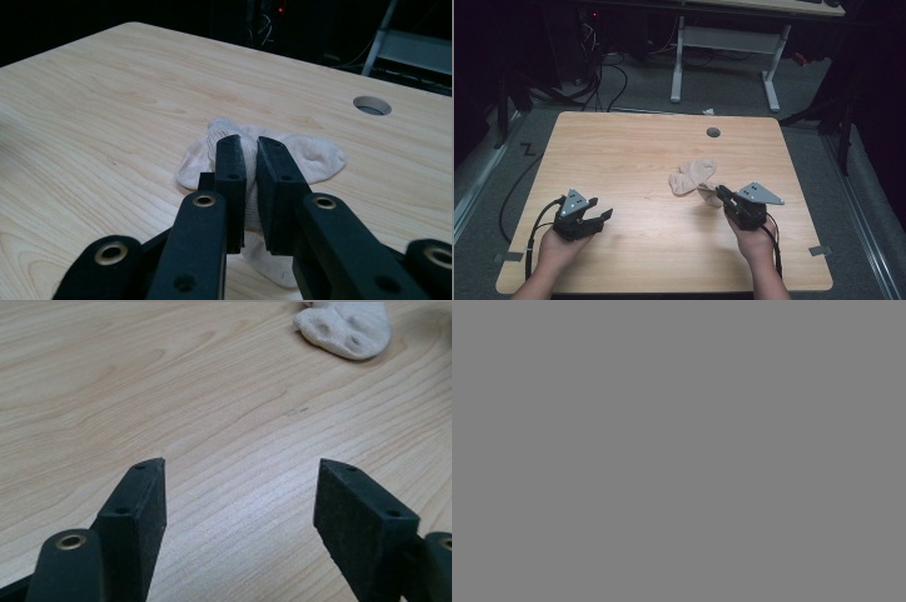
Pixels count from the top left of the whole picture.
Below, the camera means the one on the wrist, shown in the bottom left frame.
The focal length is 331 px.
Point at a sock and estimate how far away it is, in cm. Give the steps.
Position in the image: (346, 319)
Edge pixels: (293, 322), (389, 322)
Size in pixels = 389 − 293 = 96 px
Actual size ≈ 8.4 cm
Distance from the camera = focal length × actual size / size in pixels = 331 × 8.4 / 96 = 29.0 cm
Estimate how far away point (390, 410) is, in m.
0.227
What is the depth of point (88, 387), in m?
0.236
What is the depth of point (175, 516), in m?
0.173
